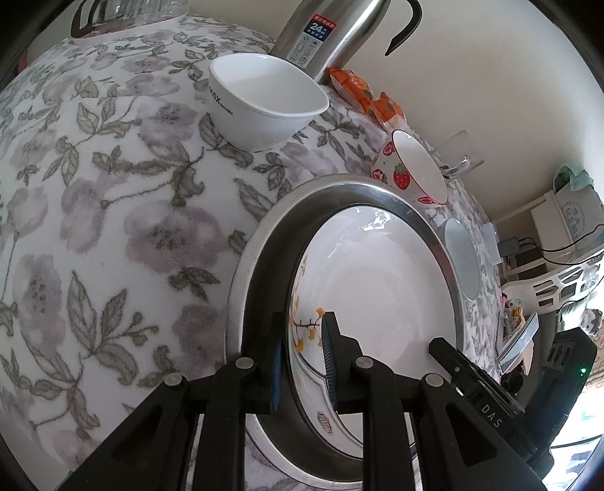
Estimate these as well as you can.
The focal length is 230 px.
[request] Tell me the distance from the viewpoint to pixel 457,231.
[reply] Close to 27.6 centimetres.
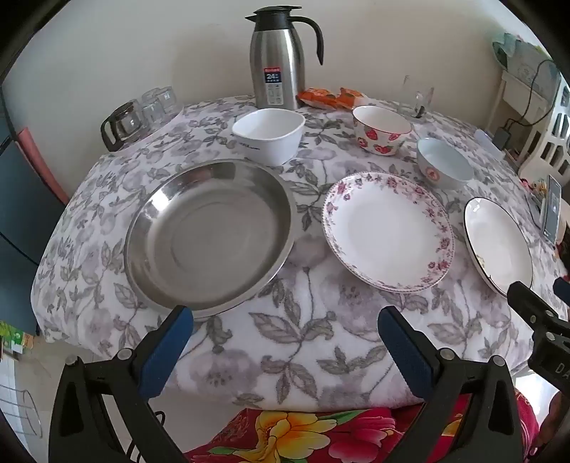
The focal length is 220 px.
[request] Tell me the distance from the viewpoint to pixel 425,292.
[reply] Close to 21.6 centimetres.
